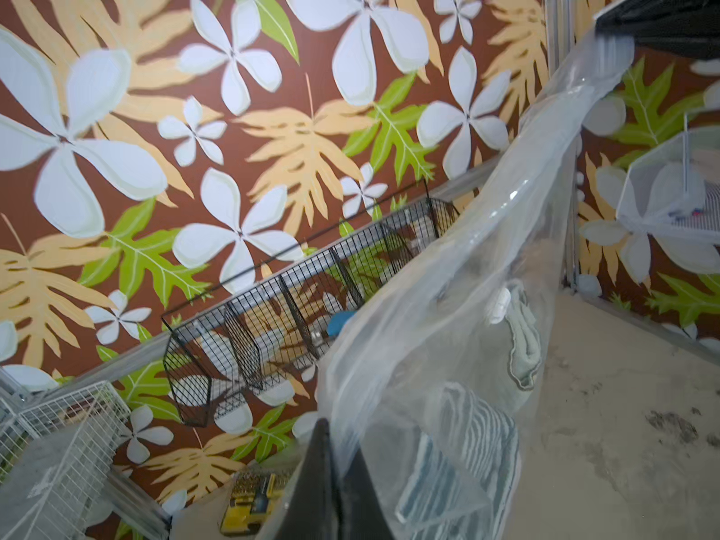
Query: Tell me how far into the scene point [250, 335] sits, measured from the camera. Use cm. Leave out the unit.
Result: 61.6
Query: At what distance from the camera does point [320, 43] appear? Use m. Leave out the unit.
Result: 0.479
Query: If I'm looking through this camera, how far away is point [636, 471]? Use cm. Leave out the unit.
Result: 51.4
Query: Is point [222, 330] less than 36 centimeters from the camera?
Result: no
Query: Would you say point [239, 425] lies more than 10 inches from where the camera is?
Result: yes
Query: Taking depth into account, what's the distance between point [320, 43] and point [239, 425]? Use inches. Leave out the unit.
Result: 29.4
